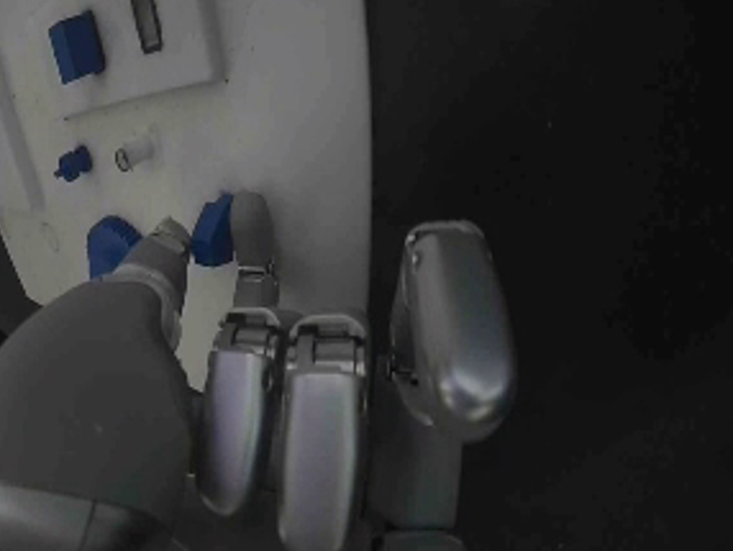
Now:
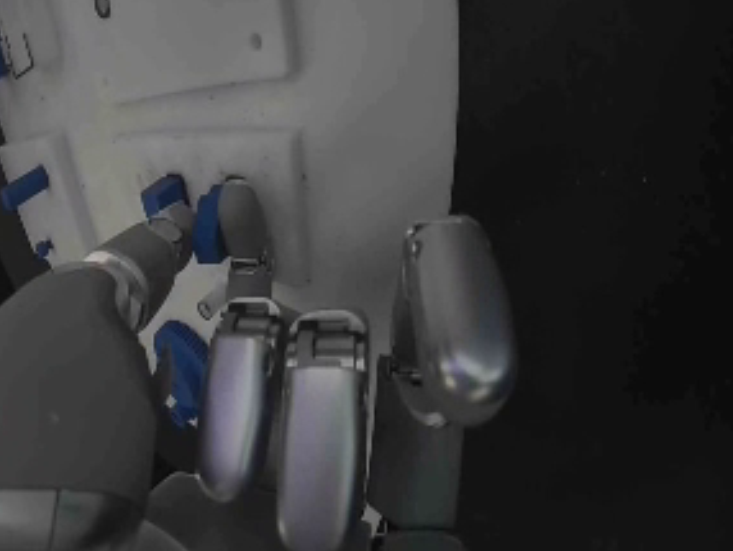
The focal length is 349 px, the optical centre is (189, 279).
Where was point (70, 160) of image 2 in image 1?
[0, 67]
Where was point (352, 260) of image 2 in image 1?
[263, 27]
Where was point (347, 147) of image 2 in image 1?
out of view
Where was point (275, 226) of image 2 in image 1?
[177, 11]
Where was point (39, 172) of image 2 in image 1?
out of view
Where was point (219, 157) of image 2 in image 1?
out of view
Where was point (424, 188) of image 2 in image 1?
out of view
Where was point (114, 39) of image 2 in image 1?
out of view
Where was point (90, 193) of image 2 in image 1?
[20, 98]
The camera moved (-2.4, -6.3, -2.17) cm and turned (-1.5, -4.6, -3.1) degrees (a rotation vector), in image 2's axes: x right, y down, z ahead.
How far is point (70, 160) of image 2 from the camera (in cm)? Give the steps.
Same point in image 1: (0, 67)
Lens distortion: too large to triangulate
Depth ≈ 24.2 cm
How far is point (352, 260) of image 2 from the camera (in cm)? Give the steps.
Same point in image 1: (263, 27)
Lens distortion: too large to triangulate
Depth ≈ 12.2 cm
